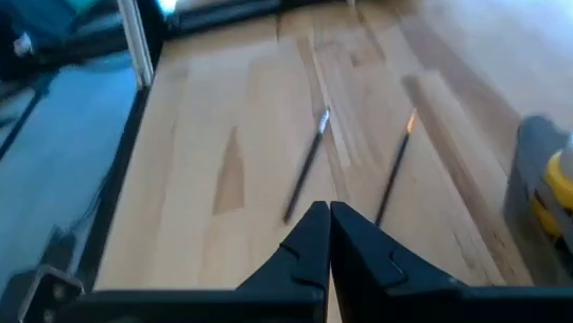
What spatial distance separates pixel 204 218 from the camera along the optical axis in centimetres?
31.8

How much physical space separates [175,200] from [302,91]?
18.6cm

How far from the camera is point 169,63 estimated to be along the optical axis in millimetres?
519

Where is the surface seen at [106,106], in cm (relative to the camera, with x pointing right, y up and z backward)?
(-24.7, 7.5, -48.0)

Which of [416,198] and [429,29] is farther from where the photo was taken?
[429,29]

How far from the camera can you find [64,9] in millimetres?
2869

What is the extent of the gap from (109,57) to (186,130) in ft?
0.900

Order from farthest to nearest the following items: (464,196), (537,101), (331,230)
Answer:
(537,101)
(464,196)
(331,230)

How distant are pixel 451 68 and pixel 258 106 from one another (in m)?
0.222

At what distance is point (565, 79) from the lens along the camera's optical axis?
1.068ft

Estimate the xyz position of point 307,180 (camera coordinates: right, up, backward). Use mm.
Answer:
(19, -17, -318)

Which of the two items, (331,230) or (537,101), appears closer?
(331,230)

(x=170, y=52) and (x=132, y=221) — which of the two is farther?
(x=170, y=52)

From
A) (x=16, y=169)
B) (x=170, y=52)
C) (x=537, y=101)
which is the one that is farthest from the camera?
(x=16, y=169)

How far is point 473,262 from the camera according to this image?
0.780 ft

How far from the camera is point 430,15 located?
44.9cm

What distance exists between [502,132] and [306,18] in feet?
1.084

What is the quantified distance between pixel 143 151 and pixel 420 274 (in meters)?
0.388

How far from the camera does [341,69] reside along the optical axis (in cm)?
41.5

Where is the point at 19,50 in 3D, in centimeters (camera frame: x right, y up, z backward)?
(-43.1, 17.9, -56.5)

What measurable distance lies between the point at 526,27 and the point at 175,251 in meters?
0.456

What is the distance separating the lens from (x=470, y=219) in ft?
0.848

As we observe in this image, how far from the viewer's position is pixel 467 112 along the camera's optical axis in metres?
0.327
